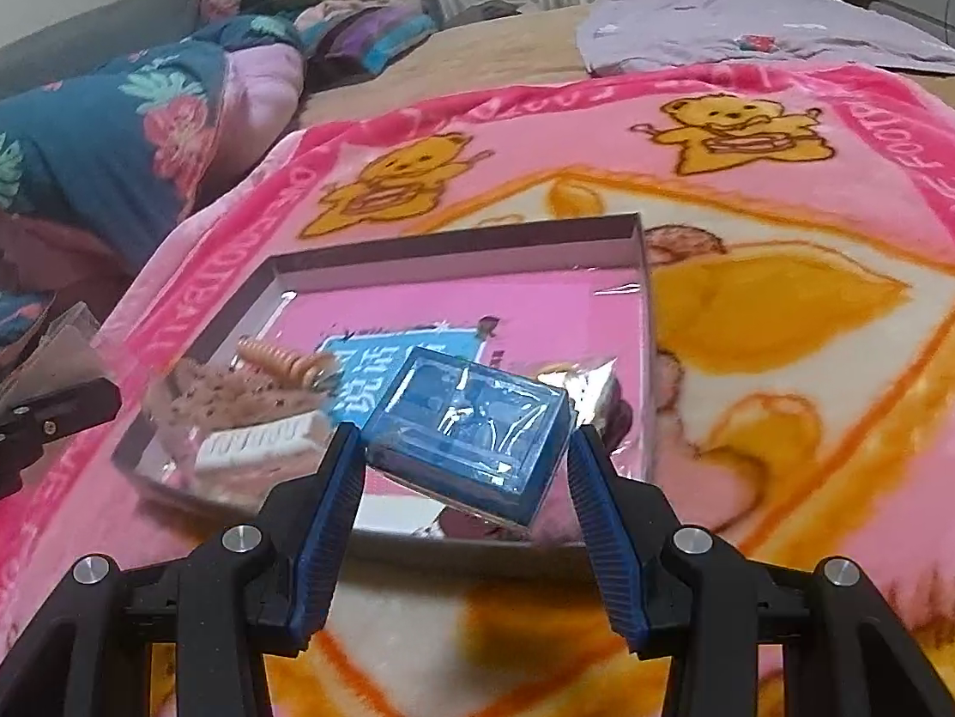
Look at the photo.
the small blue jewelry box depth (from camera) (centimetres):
11.3
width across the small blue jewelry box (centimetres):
4.3
